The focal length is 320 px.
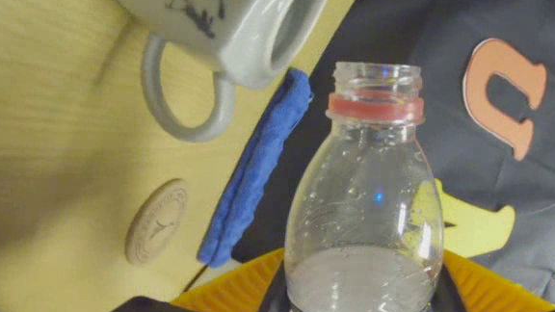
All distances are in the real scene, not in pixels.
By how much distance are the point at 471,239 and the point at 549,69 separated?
68.7 centimetres

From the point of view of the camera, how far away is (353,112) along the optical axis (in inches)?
3.95

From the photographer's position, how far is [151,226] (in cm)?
25.9

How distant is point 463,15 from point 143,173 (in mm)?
874

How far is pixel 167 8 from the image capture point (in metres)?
0.087

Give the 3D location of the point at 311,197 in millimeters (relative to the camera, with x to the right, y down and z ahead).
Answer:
(12, 17, 112)

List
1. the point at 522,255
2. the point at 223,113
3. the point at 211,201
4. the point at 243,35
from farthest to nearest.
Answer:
the point at 522,255
the point at 211,201
the point at 223,113
the point at 243,35

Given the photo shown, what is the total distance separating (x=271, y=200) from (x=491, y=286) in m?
0.591

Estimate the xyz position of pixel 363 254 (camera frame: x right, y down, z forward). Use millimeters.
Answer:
(28, 39, 100)

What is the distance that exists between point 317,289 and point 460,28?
852 millimetres

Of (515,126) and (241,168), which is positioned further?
(515,126)

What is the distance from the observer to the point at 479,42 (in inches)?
26.19

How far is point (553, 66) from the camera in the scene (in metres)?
0.670

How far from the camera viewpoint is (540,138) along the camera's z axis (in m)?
0.671

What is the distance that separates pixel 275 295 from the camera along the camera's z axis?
11.1 centimetres

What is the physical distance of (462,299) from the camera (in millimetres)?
86

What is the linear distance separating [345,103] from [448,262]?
8.9 cm

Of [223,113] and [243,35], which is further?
[223,113]

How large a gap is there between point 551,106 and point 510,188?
0.364 m

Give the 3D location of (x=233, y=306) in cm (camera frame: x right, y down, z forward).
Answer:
(-2.0, 6.2, 10.1)

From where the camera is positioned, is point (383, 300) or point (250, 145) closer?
point (383, 300)

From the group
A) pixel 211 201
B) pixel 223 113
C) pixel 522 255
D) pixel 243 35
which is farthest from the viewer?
pixel 522 255

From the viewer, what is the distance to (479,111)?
666 millimetres
